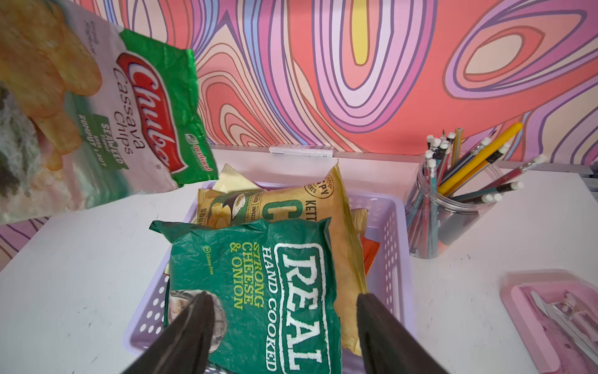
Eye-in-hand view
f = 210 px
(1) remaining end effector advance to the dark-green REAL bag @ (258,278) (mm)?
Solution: 97
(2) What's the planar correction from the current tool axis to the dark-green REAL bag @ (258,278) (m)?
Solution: 0.034 to the left / 0.094 down
